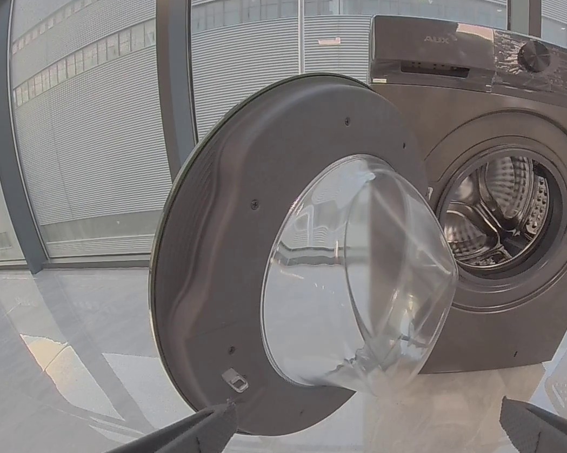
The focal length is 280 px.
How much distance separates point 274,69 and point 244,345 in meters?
1.22

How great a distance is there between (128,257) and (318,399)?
1597mm

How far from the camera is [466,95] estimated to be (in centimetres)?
40.0

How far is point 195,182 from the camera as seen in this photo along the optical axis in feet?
0.67

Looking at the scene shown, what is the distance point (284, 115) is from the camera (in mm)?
221

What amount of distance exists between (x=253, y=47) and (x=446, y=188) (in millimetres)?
1088

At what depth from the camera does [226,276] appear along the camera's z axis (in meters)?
0.22

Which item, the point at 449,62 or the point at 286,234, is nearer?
the point at 286,234

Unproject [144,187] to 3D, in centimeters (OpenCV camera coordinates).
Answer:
(-72.8, -21.3, 146.9)

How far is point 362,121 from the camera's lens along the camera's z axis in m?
0.28

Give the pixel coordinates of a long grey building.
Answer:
(102,112)

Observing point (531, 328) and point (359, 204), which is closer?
point (359, 204)

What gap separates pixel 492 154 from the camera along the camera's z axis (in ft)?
1.39

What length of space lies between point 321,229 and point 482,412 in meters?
0.68

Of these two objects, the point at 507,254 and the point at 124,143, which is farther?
the point at 124,143

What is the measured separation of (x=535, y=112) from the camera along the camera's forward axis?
36.6 cm

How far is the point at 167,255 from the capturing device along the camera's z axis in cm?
20.3

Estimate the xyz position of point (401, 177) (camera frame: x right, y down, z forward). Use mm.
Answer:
(137, -61, 315)
